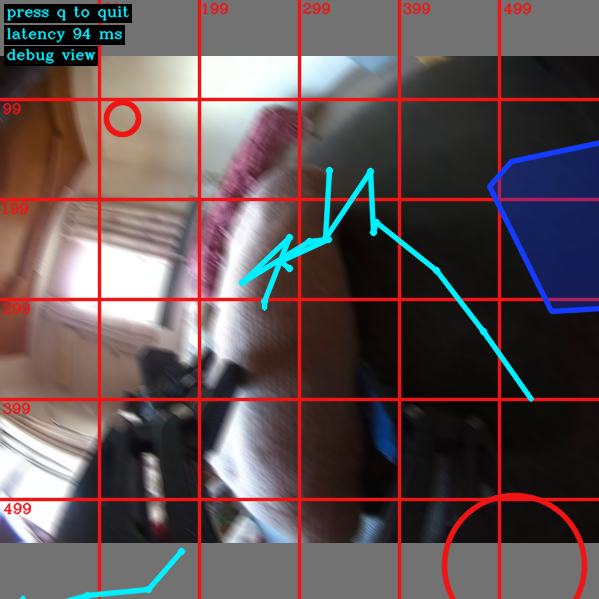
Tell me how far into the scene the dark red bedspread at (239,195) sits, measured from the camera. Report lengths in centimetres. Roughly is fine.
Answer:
112 cm.
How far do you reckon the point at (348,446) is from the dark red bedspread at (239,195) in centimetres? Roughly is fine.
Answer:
127 cm.
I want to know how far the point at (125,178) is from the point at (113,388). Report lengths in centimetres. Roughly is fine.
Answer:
313 cm.
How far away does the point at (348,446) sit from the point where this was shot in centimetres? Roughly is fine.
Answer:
9 cm.
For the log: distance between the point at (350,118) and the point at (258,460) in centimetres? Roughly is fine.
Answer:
34 cm.
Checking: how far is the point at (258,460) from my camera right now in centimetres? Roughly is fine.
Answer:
9 cm.
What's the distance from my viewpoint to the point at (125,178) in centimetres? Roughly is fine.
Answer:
242 cm.
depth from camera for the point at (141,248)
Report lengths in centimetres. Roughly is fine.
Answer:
257 cm.
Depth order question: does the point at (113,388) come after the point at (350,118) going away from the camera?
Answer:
Yes.
